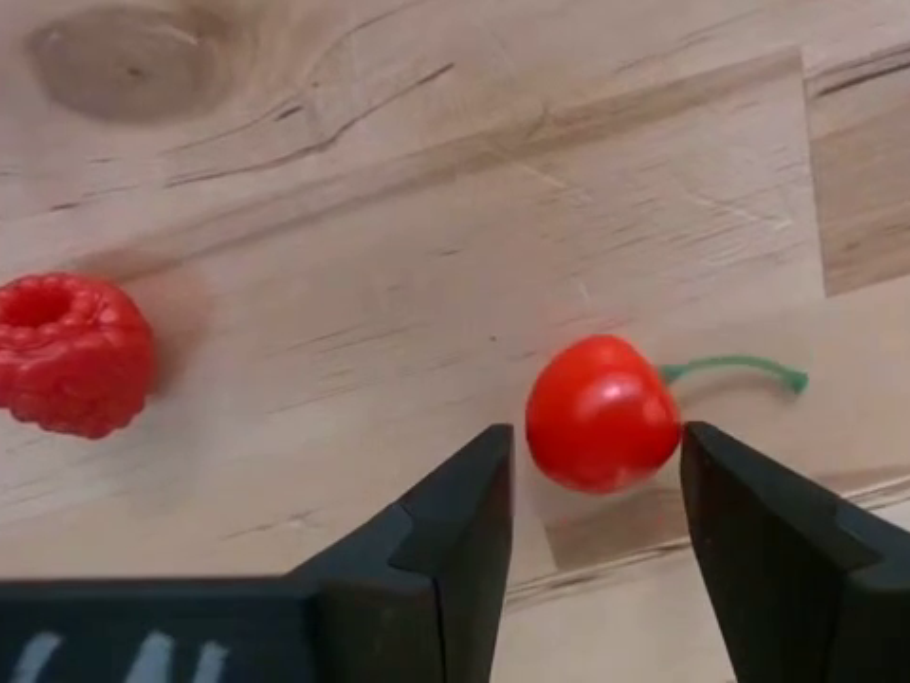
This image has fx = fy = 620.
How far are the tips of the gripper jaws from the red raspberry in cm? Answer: 8.5 cm
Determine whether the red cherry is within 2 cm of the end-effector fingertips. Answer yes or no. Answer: yes
